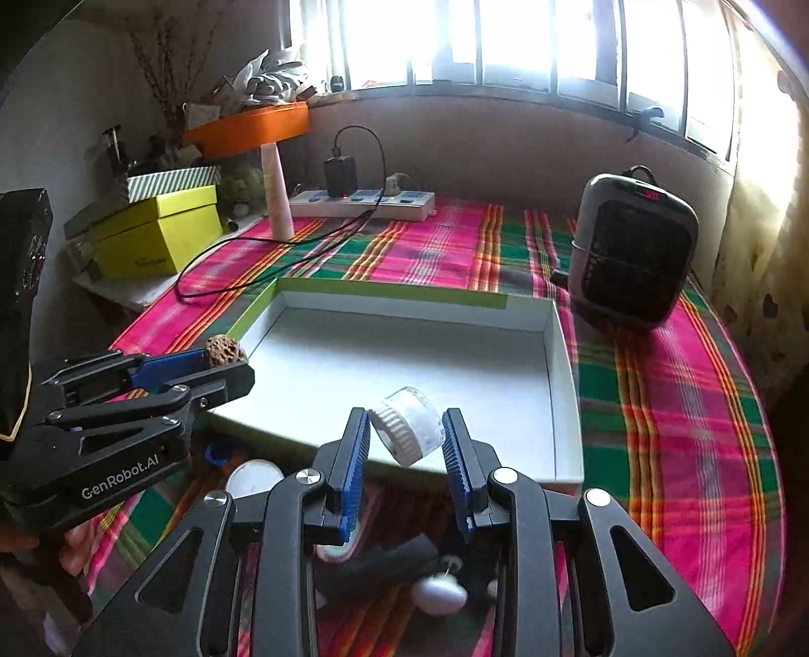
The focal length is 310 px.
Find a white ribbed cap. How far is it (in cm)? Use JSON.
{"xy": [405, 420], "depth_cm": 10.2}
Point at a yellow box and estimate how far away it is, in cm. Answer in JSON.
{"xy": [158, 247], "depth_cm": 35.2}
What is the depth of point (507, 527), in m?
0.064
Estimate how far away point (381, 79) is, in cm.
50.5
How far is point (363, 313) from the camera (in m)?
0.273
